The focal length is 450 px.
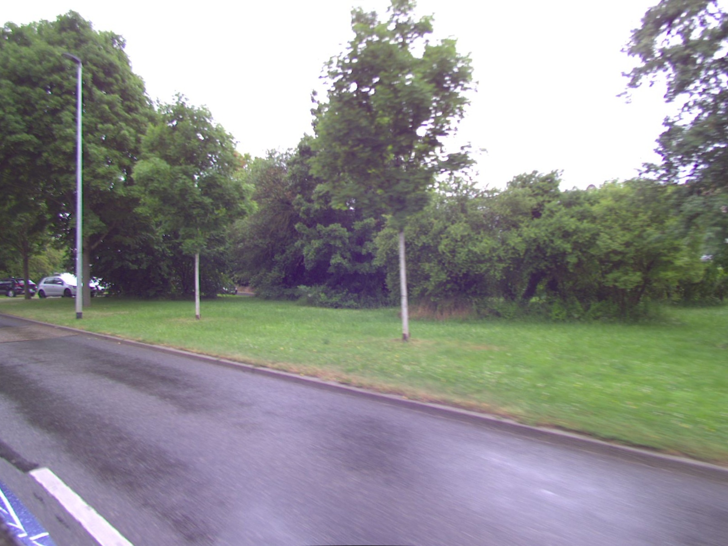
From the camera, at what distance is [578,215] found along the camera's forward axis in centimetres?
1557

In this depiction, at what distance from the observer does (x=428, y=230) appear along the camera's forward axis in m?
16.8

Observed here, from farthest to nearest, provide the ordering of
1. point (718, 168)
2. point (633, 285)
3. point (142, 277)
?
point (142, 277)
point (633, 285)
point (718, 168)

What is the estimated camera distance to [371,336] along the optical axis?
35.6ft

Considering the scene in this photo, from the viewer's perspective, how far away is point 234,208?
14117 millimetres

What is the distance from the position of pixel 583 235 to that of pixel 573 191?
88.6 inches

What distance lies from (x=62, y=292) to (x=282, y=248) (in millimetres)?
14453

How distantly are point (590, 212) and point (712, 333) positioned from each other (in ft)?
17.7

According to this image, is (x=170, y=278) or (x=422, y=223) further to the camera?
(x=170, y=278)

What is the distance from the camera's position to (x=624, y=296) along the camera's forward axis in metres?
15.6

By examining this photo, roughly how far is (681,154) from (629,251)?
5219 millimetres

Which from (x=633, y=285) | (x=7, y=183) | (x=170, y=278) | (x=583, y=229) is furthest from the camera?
(x=170, y=278)

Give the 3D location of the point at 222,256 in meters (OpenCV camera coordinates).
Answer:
(-8.89, -1.00, 28.52)

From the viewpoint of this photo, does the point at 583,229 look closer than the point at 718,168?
No

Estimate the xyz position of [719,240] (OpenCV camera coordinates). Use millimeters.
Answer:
(6699, -610, 8602)

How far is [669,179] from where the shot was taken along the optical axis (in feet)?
34.3

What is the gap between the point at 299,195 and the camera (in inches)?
989

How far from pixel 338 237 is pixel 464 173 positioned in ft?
44.5

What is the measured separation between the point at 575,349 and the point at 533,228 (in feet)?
28.6

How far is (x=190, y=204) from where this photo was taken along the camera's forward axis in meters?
13.0

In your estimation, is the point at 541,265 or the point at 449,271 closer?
the point at 541,265

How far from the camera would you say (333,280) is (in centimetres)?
2645

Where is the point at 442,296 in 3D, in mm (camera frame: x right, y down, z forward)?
(3035, 881, 17511)
